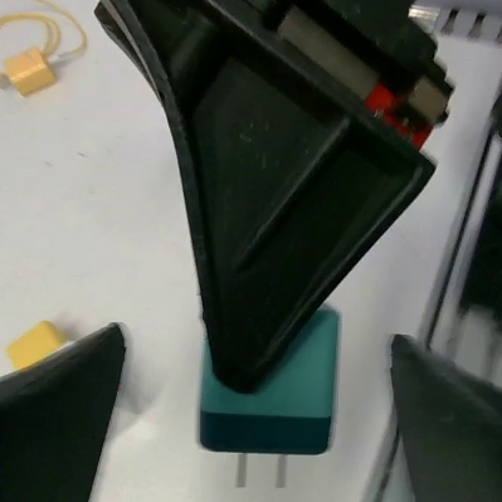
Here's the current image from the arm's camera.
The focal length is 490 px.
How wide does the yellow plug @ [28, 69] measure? roughly 4.3 cm
